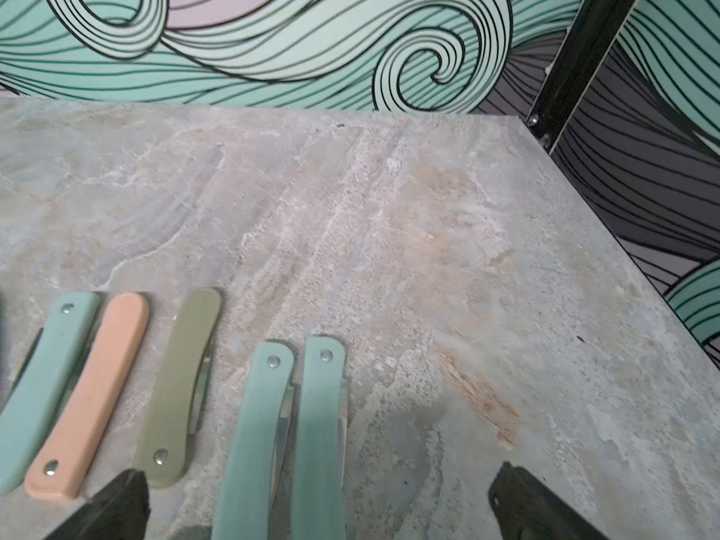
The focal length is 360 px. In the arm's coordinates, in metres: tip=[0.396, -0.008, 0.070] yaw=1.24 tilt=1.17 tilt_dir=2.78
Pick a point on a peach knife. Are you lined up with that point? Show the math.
Peach knife: at (57, 471)
Spot straight below the gripper: (303, 529)
Offset right in the image ≈ -0.102 m
Offset up in the image ≈ 0.017 m
Image right, in the arm's axes = (cos(yaw), sin(yaw)) = (cos(1.24), sin(1.24)) = (0.325, 0.946)
Image up, in the arm's axes = (-sin(yaw), cos(yaw)) = (-0.946, 0.325)
Move = offset right × image right + offset up × image up = -0.102 × (0.325, 0.946) + 0.017 × (-0.946, 0.325) = (-0.049, -0.091) m
New position = tip + move = (0.396, -0.008) + (-0.049, -0.091) = (0.347, -0.099) m
Distance to move = √((-0.049)² + (-0.091)²) = 0.103 m
Lined up (within 0.02 m)? 0.103 ≥ 0.02, so no
